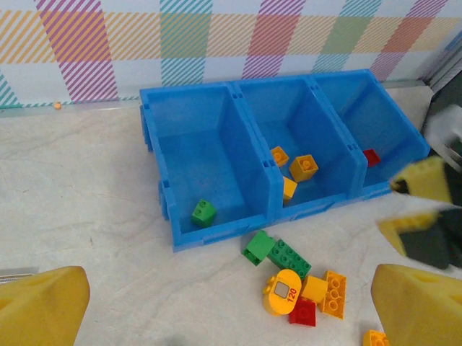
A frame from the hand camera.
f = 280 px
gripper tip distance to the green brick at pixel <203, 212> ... 35 cm
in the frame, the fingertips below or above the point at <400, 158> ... below
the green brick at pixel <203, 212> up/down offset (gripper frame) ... down by 17 cm
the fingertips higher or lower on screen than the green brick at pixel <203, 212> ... lower
